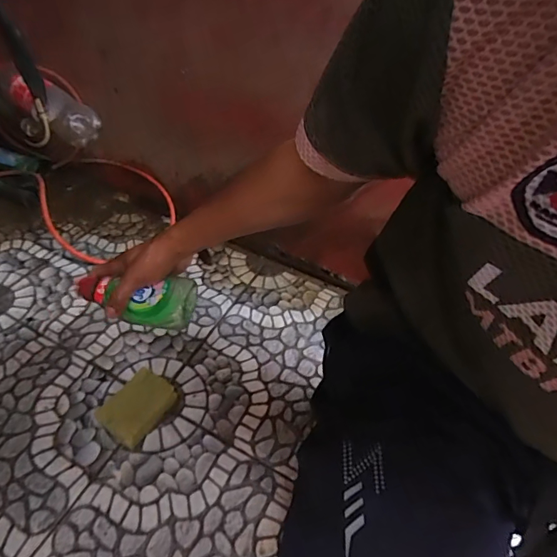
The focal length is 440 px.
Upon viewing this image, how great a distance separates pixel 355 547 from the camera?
31.3 centimetres

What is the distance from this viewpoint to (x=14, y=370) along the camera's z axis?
74.8 cm

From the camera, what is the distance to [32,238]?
3.218 feet

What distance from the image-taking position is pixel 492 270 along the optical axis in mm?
245

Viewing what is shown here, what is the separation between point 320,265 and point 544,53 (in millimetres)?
809

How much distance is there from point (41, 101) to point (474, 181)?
38.15 inches

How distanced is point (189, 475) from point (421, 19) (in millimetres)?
656

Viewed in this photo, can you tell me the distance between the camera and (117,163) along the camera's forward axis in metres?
1.060

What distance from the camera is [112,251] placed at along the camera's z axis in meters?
0.983

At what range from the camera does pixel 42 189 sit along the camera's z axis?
1053mm

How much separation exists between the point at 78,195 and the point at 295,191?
0.827 metres

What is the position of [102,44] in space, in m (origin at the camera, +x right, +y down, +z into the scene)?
(-0.376, -0.500, 0.886)

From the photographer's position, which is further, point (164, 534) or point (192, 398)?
point (192, 398)

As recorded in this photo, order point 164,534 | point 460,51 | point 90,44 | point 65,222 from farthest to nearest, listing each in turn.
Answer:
point 65,222, point 90,44, point 164,534, point 460,51

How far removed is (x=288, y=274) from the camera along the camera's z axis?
98.8 cm

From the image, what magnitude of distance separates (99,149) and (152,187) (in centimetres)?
16.9

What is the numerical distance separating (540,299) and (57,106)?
102.7cm

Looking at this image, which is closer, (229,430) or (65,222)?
(229,430)

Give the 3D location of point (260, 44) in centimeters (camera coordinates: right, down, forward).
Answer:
(-3.5, -41.8, 75.1)

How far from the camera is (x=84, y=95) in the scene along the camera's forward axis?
971 mm

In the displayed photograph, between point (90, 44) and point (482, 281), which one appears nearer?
point (482, 281)

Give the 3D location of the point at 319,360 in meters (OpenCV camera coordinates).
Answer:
(0.073, 0.148, 0.839)

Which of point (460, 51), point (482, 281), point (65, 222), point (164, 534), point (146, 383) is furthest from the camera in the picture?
point (65, 222)
